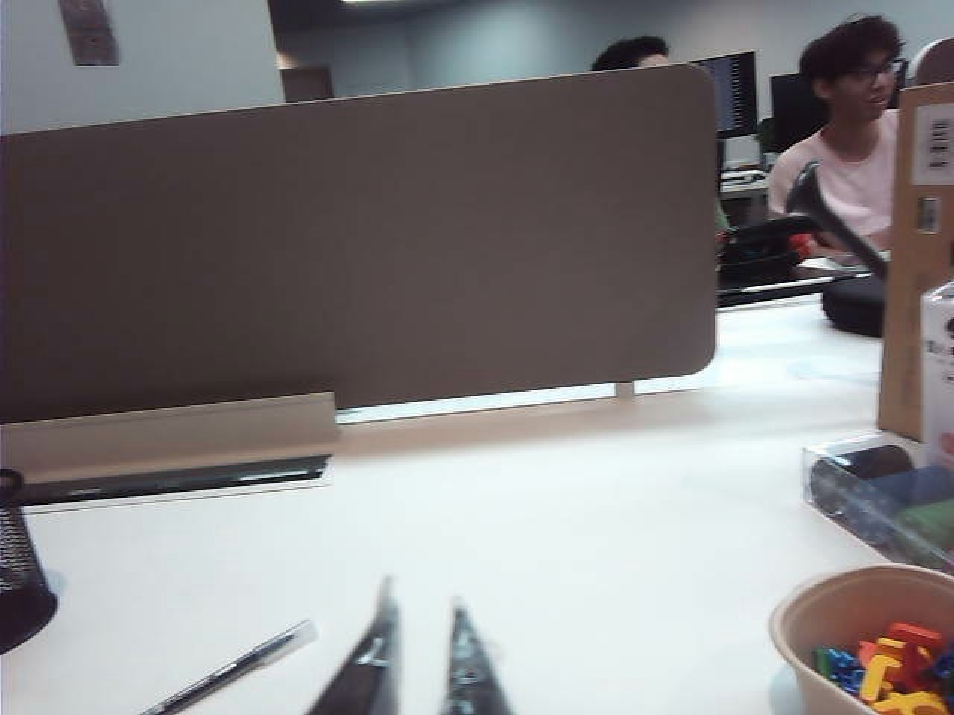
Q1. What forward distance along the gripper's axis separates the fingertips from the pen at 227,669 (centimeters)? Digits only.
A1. 17.4

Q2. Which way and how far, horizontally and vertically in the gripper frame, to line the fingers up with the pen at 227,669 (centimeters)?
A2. 14.3 to the left, 27.7 down

